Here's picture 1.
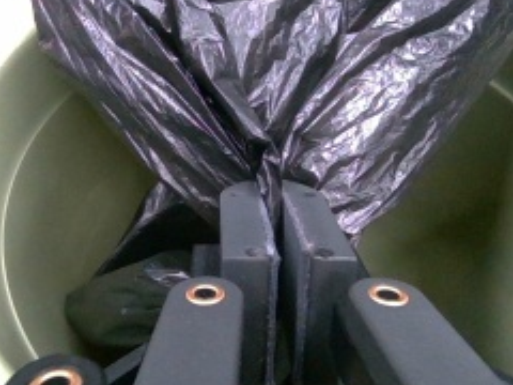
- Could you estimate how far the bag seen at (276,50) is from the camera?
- roughly 134 millimeters
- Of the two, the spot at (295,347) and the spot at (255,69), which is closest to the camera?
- the spot at (295,347)
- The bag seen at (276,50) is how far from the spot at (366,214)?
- roughly 54 millimeters
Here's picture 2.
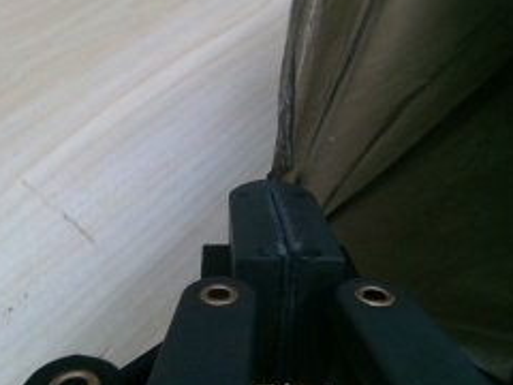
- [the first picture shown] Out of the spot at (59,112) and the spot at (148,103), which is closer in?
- the spot at (148,103)
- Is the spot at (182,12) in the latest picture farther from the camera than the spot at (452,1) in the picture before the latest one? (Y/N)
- Y
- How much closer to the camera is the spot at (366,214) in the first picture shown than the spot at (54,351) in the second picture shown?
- 54 millimeters
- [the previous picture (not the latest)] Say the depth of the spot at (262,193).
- roughly 109 millimeters
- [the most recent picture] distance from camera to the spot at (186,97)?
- roughly 251 millimeters
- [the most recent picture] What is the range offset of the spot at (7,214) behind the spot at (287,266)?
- roughly 112 millimeters
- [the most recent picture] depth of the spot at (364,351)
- roughly 65 millimeters
